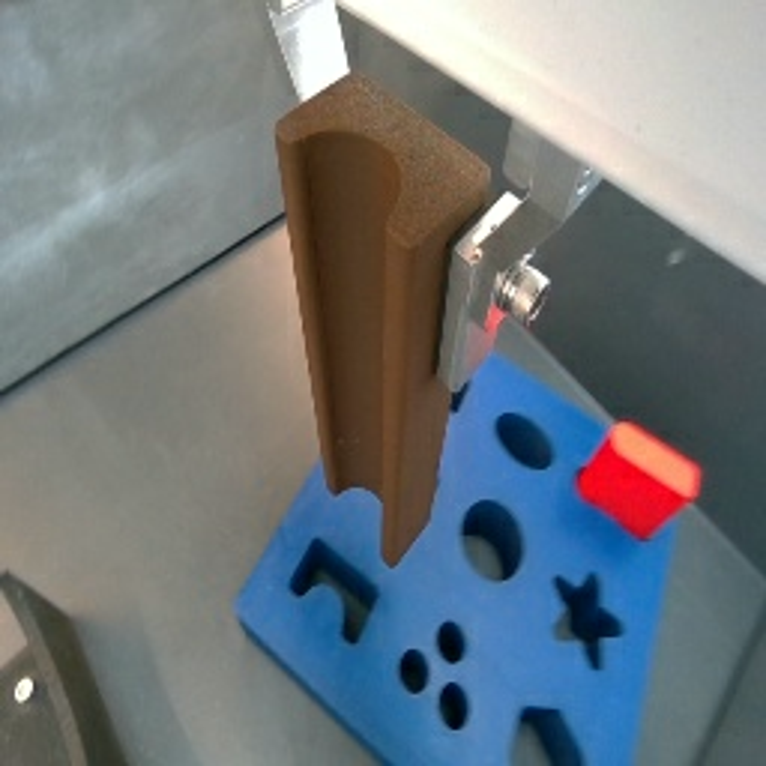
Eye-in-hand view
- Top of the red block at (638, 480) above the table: 100 mm
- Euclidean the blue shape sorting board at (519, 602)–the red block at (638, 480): 95 mm
